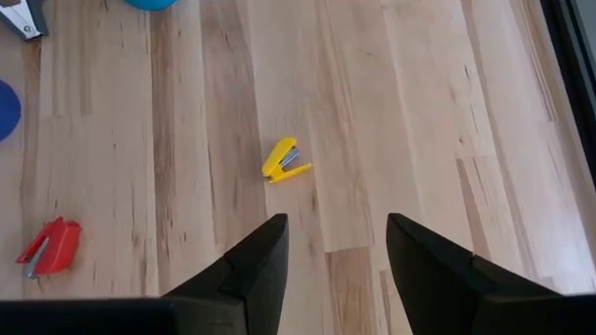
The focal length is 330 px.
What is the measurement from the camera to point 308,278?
266 millimetres

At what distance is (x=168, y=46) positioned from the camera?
11.73 inches

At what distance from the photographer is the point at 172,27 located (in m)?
0.302

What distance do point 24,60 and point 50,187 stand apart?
113mm

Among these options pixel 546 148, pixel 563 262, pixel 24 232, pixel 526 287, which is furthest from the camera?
pixel 546 148

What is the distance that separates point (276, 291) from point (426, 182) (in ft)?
0.796

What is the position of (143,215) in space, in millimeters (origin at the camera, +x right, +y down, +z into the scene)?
(-124, 39, 265)

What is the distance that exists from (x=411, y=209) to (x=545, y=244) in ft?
0.435

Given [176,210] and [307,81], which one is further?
[307,81]

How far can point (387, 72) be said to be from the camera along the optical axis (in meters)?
0.313

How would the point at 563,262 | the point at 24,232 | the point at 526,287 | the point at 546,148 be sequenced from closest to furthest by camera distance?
the point at 526,287 → the point at 24,232 → the point at 563,262 → the point at 546,148

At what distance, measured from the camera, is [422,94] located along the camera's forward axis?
0.311 m

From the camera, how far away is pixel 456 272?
6.5cm

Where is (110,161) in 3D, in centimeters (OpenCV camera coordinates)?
(-15.3, -0.5, 27.2)

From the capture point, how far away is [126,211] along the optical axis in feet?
0.869

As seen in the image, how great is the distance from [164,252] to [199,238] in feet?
0.093

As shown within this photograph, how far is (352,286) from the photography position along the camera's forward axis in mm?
268

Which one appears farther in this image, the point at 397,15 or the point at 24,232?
the point at 397,15

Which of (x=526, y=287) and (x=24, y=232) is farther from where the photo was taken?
(x=24, y=232)

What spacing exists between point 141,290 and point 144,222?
51 millimetres

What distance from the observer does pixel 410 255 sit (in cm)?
8.4

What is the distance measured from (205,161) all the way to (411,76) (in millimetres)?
209

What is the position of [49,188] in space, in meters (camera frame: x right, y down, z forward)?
(-0.196, 0.017, 0.263)
